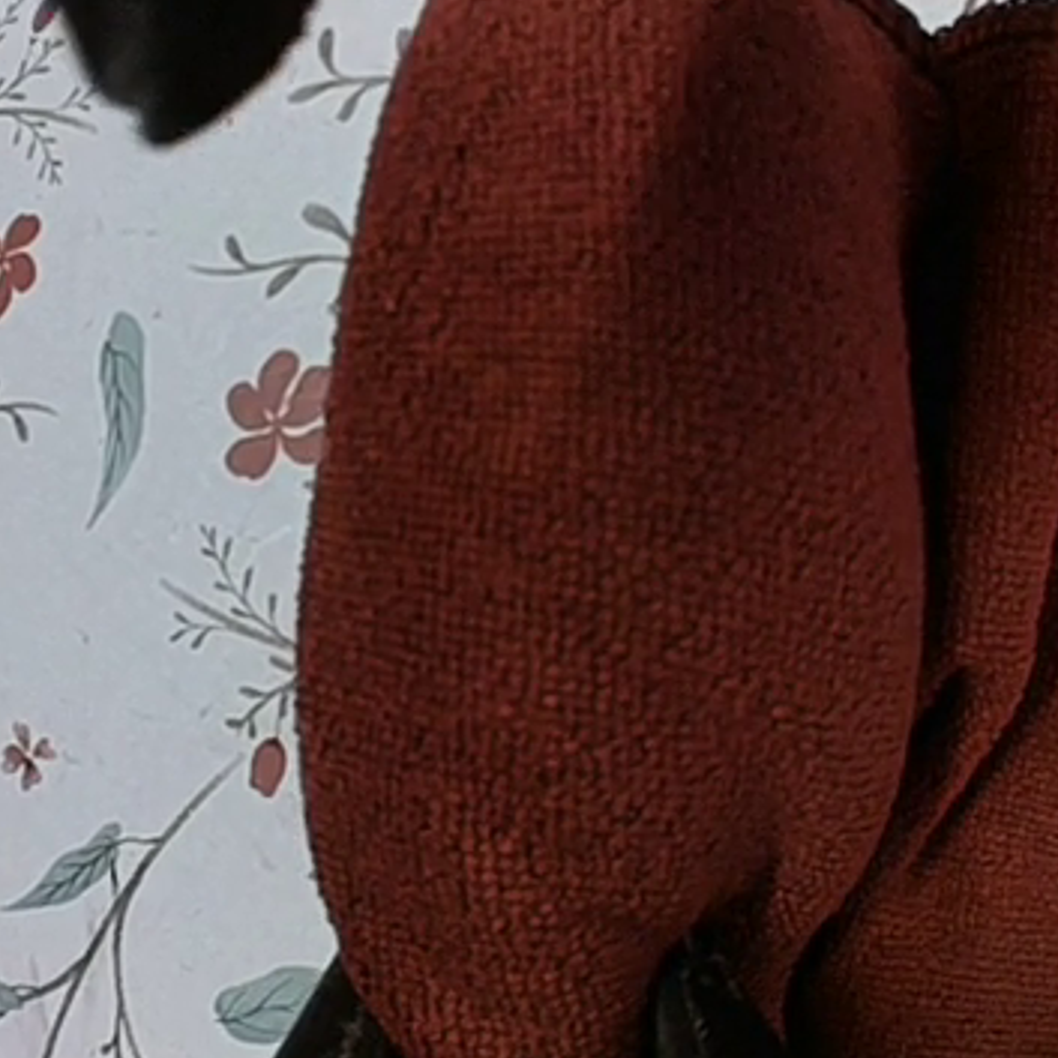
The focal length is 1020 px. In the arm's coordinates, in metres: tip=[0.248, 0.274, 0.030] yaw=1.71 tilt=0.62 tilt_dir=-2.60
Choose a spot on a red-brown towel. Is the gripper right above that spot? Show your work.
Red-brown towel: pixel (852, 487)
Spot straight below the gripper: (527, 960)
Offset right in the image ≈ 0.032 m
Offset up in the image ≈ 0.046 m
Image right, in the arm's axes = (cos(yaw), sin(yaw)) = (cos(1.71), sin(1.71)) = (-0.139, 0.990)
Image up, in the arm's axes = (-sin(yaw), cos(yaw)) = (-0.990, -0.139)
Move = offset right × image right + offset up × image up = 0.032 × (-0.139, 0.990) + 0.046 × (-0.990, -0.139) = (-0.050, 0.025) m
Goal = tip + move = (0.248, 0.274) + (-0.050, 0.025) = (0.198, 0.299) m
Length of the move = √((-0.050)² + 0.025²) = 0.056 m
Lined up (within 0.02 m)? 0.056 ≥ 0.02, so no
